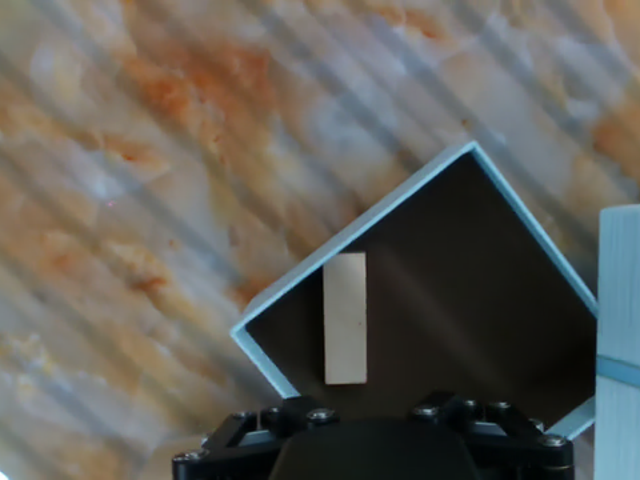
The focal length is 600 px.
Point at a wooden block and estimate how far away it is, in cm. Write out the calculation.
Pixel: (343, 274)
Edges: (344, 254), (344, 383)
Apparent span = 383 − 254 = 129 px
Real span ≈ 7.4 cm
Distance = focal length × real span / apparent span = 600 × 7.4 / 129 = 34.4 cm
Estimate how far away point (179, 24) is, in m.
0.33
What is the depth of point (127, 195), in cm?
33.9
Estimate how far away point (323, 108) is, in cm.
33.9
